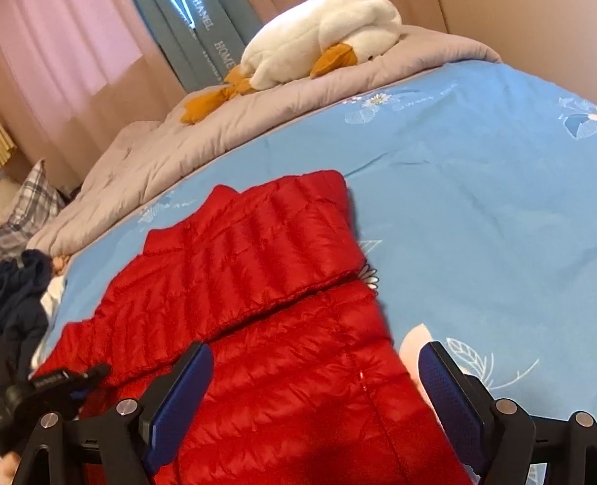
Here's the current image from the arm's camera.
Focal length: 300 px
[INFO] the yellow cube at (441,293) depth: no yellow cube in view
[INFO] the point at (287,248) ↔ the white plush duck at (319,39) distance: 0.650 m
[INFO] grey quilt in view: 1
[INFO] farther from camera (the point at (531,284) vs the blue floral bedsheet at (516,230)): the blue floral bedsheet at (516,230)
